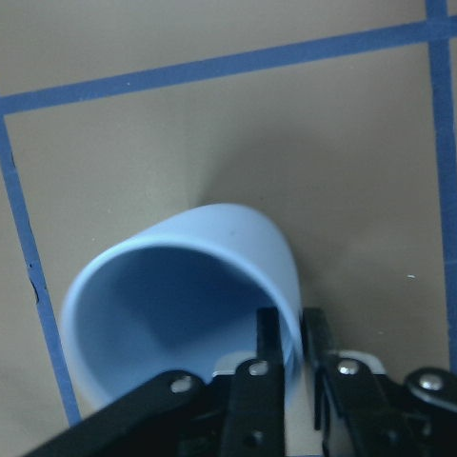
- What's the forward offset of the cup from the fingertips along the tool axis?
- 5.0 centimeters
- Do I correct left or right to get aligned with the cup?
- Left
